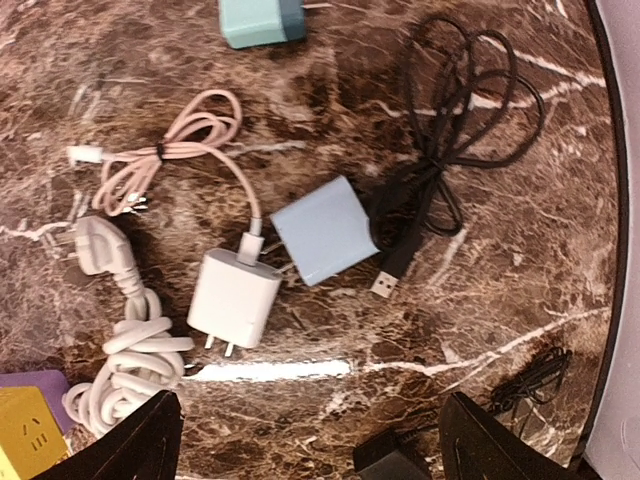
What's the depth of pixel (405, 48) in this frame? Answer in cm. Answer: roughly 17.0 centimeters
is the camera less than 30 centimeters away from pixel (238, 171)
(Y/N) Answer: Y
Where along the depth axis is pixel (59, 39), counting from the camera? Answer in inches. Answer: roughly 7.0 inches
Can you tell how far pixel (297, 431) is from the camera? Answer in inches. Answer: roughly 8.4 inches
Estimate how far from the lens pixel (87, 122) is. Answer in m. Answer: roughly 0.188 meters
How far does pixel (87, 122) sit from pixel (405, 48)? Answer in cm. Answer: roughly 20.8 centimeters
